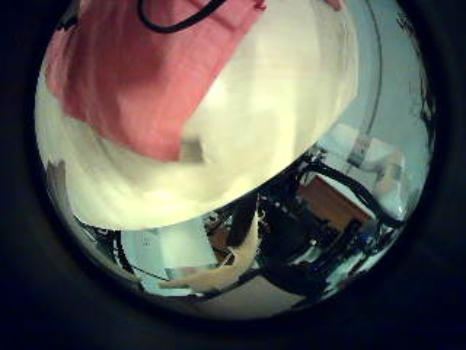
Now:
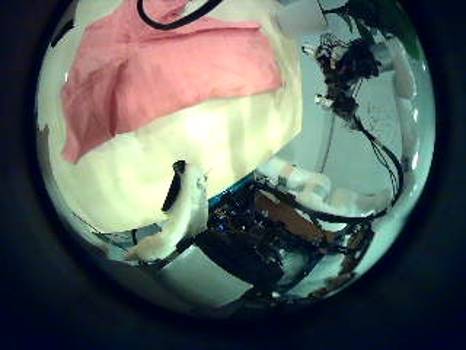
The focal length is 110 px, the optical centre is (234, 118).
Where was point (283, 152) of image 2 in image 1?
hidden
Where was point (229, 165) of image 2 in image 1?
[300, 122]
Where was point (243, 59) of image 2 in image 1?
out of view
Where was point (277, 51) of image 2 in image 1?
out of view
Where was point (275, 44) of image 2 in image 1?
out of view
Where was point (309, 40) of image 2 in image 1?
out of view
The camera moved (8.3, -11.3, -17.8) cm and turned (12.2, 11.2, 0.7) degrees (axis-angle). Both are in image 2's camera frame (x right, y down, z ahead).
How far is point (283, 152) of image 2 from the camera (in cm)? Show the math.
Match in image 1: hidden, so can't triangulate
Estimated depth ≈ 136.9 cm
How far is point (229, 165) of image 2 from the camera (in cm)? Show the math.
Match in image 1: (300, 122)
Lens distortion: too large to triangulate
Estimated depth ≈ 33.5 cm
